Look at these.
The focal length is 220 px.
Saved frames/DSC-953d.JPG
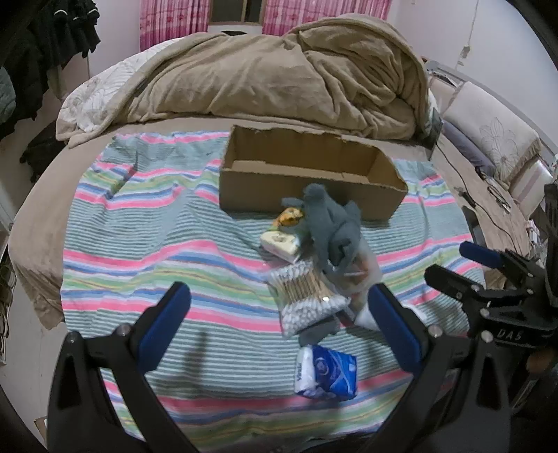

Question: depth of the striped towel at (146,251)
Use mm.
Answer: around 239 millimeters

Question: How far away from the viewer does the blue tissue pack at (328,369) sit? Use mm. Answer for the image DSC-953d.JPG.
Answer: around 179 millimeters

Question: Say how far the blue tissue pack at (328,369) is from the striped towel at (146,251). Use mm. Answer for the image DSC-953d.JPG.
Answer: around 256 millimeters

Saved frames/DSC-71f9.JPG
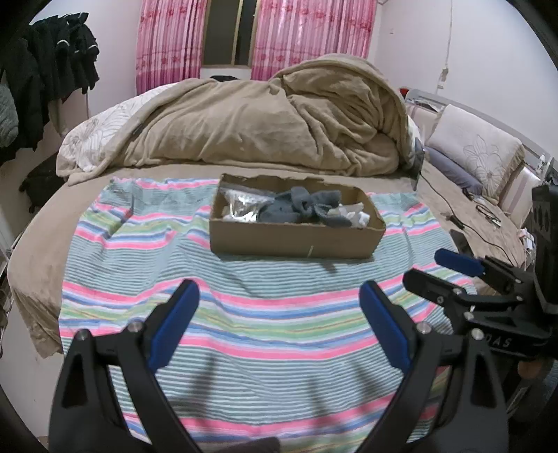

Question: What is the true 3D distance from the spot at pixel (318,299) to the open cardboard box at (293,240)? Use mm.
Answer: around 89 millimeters

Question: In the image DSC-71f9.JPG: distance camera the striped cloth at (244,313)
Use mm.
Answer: around 248 millimeters

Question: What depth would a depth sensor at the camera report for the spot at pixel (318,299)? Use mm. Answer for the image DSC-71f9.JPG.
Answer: around 279 millimeters

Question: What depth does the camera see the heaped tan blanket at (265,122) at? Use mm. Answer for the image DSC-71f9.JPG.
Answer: around 544 millimeters

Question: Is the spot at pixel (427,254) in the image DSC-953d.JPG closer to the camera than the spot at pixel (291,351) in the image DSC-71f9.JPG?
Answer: no

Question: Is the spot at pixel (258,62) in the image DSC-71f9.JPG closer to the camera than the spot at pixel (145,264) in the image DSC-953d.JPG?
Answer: no

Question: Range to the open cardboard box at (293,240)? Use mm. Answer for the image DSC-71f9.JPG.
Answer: around 286 millimeters

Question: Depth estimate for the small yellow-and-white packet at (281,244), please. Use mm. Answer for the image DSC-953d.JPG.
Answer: around 231 millimeters

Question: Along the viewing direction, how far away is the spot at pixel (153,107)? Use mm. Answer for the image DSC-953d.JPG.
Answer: around 438 millimeters

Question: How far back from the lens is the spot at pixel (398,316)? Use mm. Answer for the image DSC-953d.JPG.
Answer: around 76 millimeters

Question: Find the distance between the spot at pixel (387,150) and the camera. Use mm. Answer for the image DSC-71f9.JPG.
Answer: around 660 millimeters

